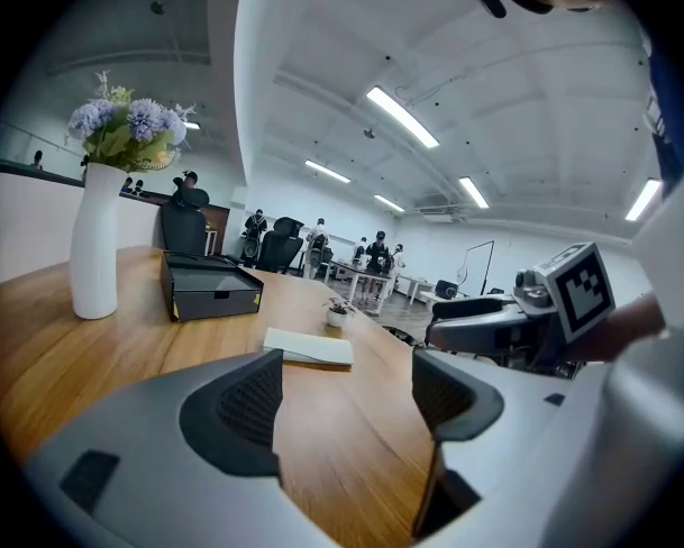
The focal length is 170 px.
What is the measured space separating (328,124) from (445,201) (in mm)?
3831

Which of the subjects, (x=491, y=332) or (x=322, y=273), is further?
(x=322, y=273)

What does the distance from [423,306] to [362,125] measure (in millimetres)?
4909

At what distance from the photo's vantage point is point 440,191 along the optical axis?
375.6cm

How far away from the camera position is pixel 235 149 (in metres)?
2.046

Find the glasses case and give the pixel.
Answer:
[309,346]

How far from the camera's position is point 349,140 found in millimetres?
3169

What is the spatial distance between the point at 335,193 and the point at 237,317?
5.344m

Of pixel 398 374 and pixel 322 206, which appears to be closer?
pixel 398 374

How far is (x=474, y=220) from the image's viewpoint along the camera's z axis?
385.8cm

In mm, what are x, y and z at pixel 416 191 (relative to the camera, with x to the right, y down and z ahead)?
(2235, -2506, 4560)

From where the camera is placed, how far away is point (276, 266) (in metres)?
1.484

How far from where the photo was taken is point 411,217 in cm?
577.7

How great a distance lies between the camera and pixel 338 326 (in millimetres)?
443

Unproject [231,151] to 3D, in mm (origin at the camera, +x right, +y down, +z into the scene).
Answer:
(-1776, -1957, 2081)

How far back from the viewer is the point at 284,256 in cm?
151.5

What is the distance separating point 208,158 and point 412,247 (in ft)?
21.984

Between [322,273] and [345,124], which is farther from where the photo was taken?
[322,273]
